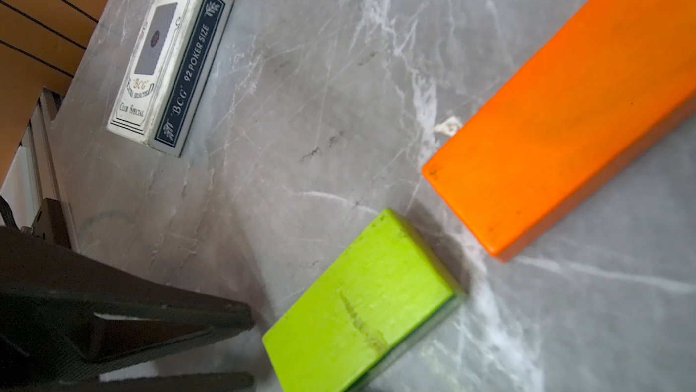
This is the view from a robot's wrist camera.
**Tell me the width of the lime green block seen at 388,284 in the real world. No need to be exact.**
Approximately 3 centimetres

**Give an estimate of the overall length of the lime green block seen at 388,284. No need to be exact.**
Approximately 6 centimetres

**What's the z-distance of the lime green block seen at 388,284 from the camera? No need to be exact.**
Approximately 9 centimetres

